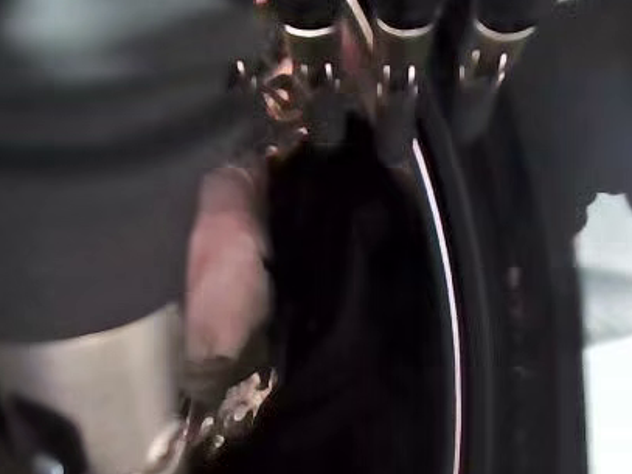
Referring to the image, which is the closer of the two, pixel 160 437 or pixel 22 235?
pixel 22 235

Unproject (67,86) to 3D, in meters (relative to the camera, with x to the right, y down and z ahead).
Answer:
(-0.026, -0.016, 0.054)

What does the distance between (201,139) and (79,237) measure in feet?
0.066

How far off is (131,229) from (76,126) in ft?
0.050

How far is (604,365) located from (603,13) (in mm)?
92

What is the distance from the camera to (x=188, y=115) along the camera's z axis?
6.6 cm

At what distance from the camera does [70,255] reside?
64 millimetres

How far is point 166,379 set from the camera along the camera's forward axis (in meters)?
0.081

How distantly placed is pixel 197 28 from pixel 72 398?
5.5 cm

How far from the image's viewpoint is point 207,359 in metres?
0.295

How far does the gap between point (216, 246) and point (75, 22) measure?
260mm

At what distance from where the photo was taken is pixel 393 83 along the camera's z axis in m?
0.125

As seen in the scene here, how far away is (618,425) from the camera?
5.22 inches

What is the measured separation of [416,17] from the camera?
4.04 inches

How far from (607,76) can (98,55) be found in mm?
117

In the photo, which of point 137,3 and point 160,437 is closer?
point 137,3

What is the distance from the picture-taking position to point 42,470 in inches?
3.04

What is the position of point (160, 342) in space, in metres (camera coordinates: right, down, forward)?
(-0.024, 0.017, 0.077)

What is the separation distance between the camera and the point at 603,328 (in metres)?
0.135

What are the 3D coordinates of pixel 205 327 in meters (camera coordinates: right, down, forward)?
(-0.066, 0.054, 0.291)
